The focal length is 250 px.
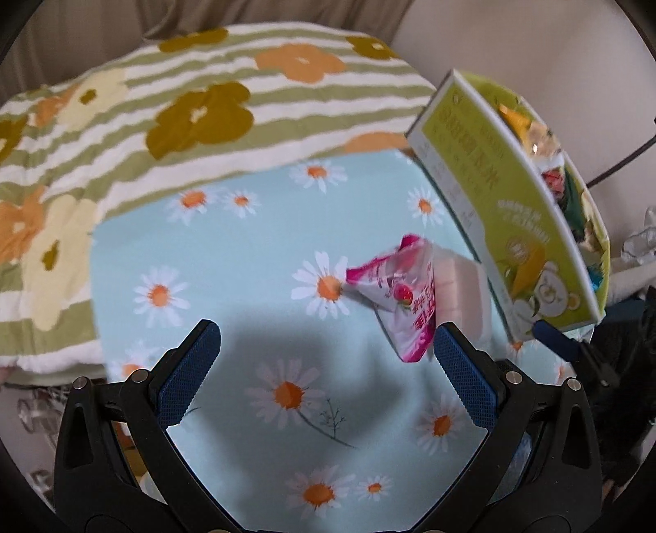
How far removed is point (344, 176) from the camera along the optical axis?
0.268m

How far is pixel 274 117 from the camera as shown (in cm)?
52.2

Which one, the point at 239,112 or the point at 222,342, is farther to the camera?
the point at 239,112

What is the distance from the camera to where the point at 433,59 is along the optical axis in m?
0.858

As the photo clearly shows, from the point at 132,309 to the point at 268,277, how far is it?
4.95 inches

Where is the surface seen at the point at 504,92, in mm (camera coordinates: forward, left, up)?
(268, -281, 254)

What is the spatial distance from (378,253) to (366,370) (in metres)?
0.108

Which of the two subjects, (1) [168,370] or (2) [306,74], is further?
(2) [306,74]

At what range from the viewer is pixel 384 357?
0.202 meters

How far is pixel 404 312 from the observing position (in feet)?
0.613

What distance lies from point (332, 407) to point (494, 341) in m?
0.201

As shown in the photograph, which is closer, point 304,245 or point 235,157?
point 304,245

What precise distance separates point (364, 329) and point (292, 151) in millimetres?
412

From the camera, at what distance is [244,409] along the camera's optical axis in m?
0.160

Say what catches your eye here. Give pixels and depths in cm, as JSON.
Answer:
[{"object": "daisy-print table", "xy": [246, 254], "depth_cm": 20.7}, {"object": "pink-and-white snack packet", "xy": [404, 304], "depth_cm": 18.5}, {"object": "striped flower quilt", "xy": [185, 115], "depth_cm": 46.0}, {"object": "pale wafer packet", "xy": [461, 287], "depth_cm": 20.2}, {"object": "yellow-green box", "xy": [504, 205], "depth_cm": 20.3}]

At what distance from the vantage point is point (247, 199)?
0.228 m

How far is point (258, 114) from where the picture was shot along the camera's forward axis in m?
0.514

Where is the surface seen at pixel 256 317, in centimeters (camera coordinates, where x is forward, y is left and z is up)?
(19.0, 5.7, -5.2)
